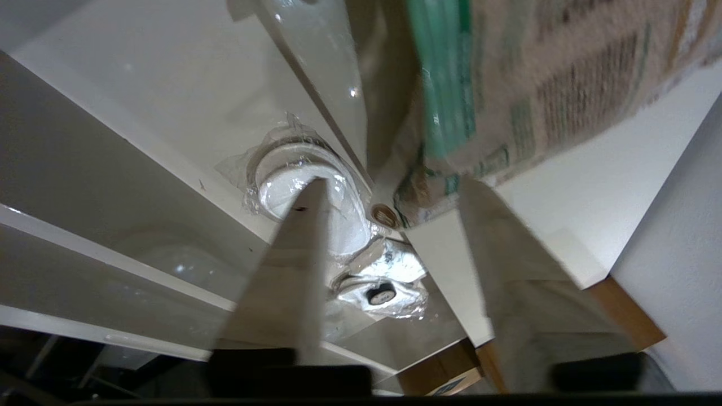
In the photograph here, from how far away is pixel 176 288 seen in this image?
360 mm

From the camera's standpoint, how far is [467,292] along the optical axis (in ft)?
1.675

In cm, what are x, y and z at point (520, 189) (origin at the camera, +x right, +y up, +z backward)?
(15.7, 2.2, -36.1)

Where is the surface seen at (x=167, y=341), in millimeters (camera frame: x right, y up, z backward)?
(-172, -116, -324)

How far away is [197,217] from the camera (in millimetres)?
458

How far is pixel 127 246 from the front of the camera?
324 mm

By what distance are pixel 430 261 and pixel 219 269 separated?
250mm

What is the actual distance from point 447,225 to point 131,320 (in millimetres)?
288

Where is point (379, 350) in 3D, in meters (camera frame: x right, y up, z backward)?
(0.050, -0.377, -0.995)

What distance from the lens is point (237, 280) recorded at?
1.532 ft

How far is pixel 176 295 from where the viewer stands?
1.164ft

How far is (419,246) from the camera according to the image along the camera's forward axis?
366 millimetres

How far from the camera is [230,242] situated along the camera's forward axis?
19.91 inches

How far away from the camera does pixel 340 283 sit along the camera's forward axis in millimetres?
762
